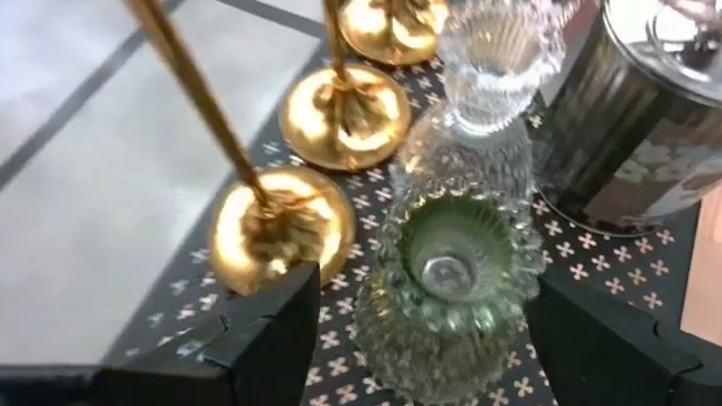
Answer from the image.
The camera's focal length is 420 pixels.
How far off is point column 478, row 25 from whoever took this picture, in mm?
About 129 millimetres from the camera.
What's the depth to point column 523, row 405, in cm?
Point column 523, row 405 sits about 15.5 centimetres away.
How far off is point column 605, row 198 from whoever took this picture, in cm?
Looks like 16.4 centimetres.
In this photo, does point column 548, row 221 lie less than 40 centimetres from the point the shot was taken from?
Yep.
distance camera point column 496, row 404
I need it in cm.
Maybe 15.7 centimetres.
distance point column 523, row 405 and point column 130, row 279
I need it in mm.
The distance is about 422 millimetres.
